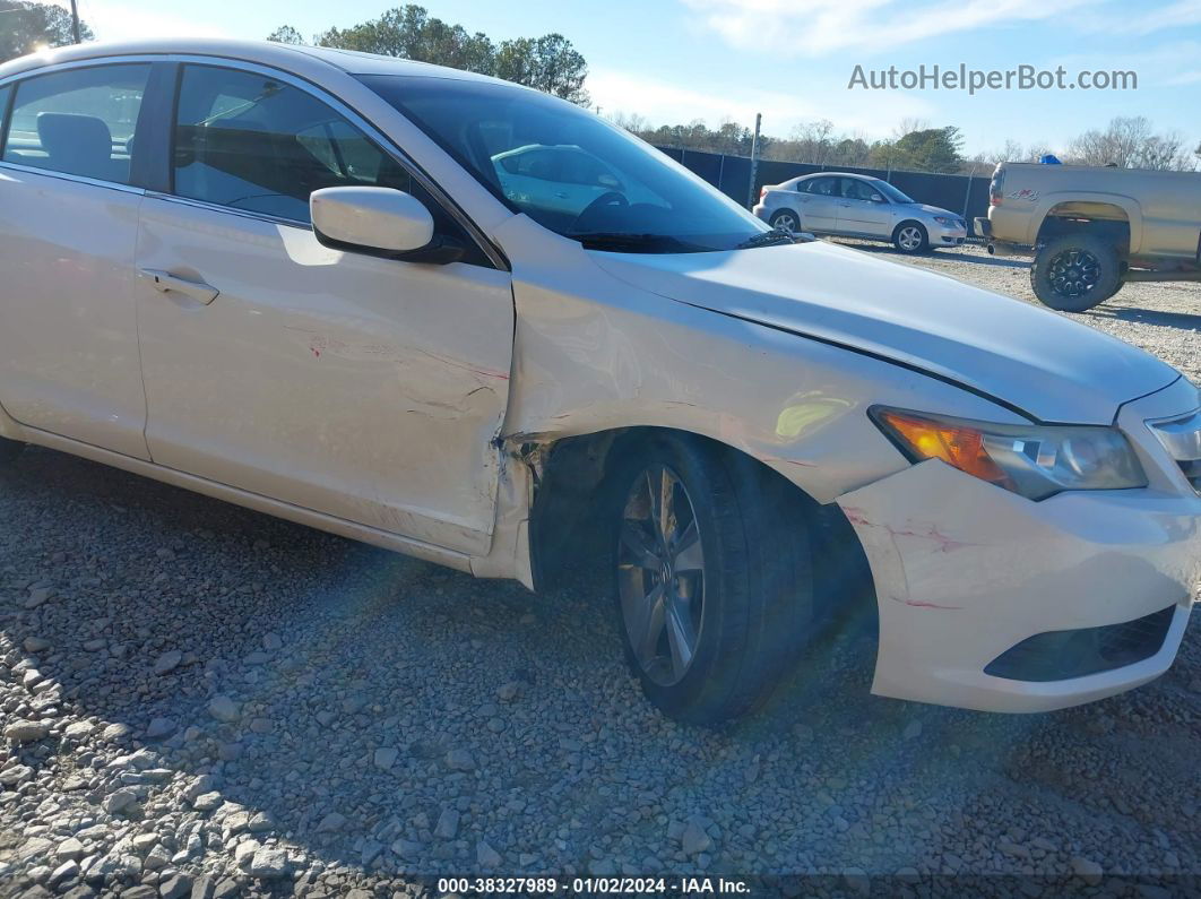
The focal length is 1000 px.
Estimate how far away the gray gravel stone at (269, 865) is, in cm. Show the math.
Edges: (249, 865), (289, 865)
Real size ≈ 8.1 cm
Size in the image = 289 − 249 = 40 px
Distance from the camera = focal length × real size / size in the image = 1000 × 8.1 / 40 = 202.5 cm
